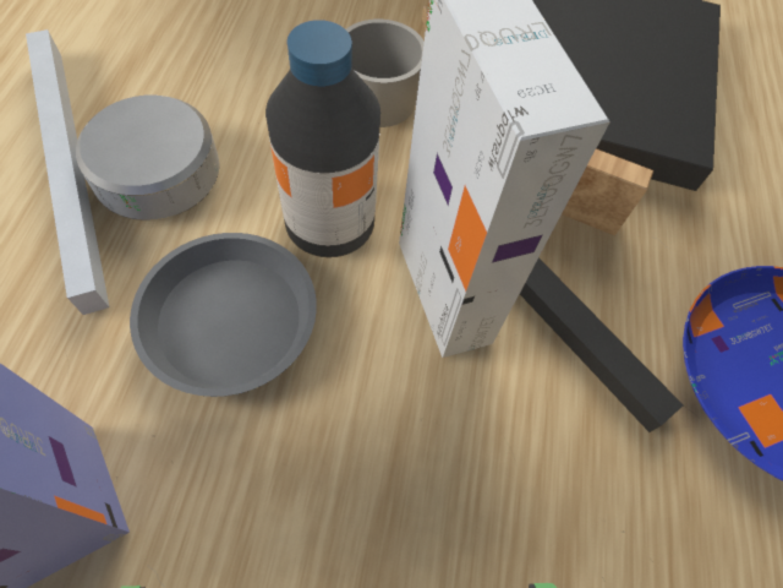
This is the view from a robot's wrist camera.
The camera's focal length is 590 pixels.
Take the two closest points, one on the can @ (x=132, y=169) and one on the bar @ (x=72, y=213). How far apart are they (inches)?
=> 0.2
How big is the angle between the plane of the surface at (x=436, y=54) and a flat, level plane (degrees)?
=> 90
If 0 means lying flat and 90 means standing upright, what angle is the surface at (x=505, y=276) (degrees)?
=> 90
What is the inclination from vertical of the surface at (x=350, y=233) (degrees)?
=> 0
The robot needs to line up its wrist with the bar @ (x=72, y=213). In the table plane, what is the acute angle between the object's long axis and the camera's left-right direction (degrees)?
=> 69
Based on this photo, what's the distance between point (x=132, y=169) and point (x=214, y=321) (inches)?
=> 4.3
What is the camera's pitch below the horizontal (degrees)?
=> 62
